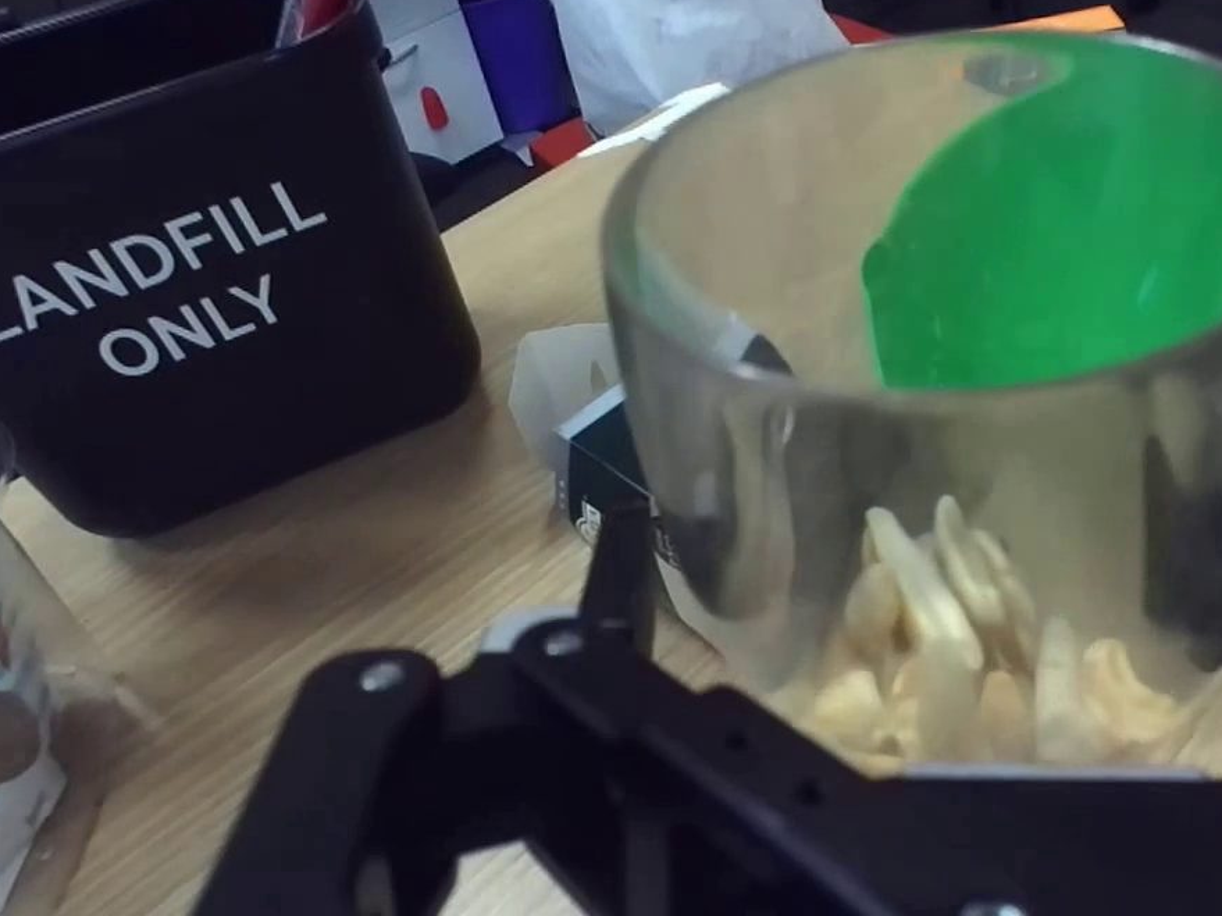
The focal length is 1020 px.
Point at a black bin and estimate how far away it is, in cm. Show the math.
Position in the image: (331, 396)
Opposite edges: (73, 13), (229, 504)
Apparent size = √((229 - 73)² + (504 - 13)²) = 515 px
True size ≈ 19.3 cm
Distance from the camera = focal length × true size / apparent size = 1020 × 19.3 / 515 = 38.2 cm
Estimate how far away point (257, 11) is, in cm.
40.2
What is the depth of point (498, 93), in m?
2.226
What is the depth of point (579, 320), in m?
0.473
